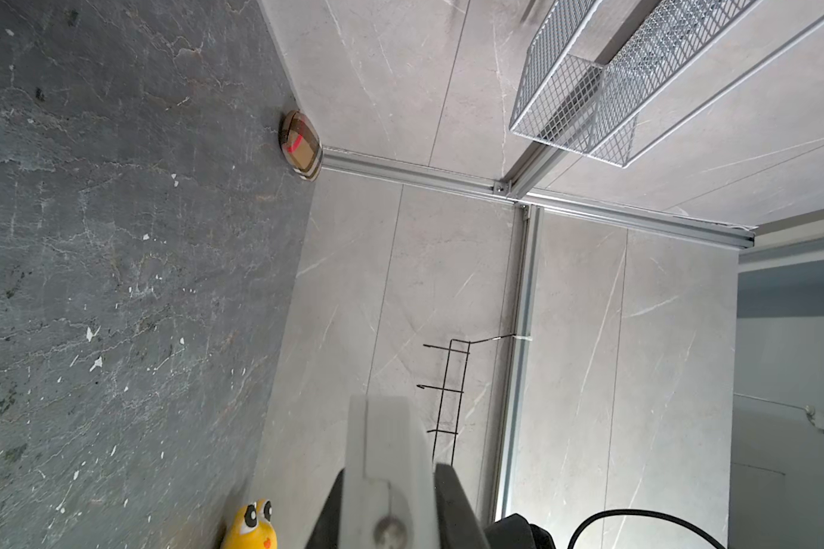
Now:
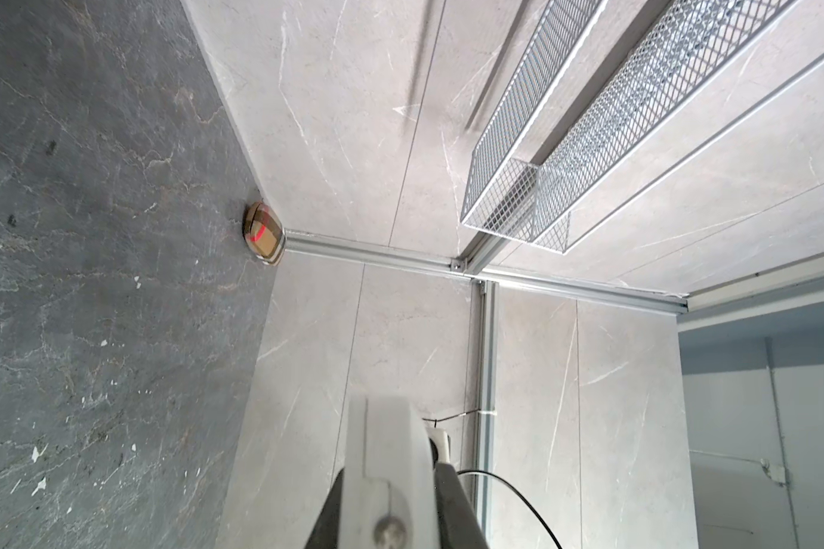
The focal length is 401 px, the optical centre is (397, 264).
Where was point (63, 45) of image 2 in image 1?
out of view
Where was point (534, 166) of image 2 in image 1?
[599, 66]
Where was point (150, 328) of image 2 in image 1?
[190, 229]
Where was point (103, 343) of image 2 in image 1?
[145, 237]
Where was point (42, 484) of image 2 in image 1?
[99, 362]
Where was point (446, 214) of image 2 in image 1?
[492, 129]
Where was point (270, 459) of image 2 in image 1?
[310, 368]
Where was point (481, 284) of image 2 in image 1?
[524, 209]
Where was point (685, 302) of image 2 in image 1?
[751, 236]
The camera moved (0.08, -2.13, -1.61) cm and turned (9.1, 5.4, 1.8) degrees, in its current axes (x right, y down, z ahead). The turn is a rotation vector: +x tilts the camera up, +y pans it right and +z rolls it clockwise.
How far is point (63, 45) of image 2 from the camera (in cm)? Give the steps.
Match in image 1: out of view, so can't triangulate
Depth ≈ 22.8 cm
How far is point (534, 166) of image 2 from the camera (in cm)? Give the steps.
Match in image 1: (599, 66)
Lens distortion: small, but non-square pixels can throw off triangulation
Depth ≈ 49.1 cm
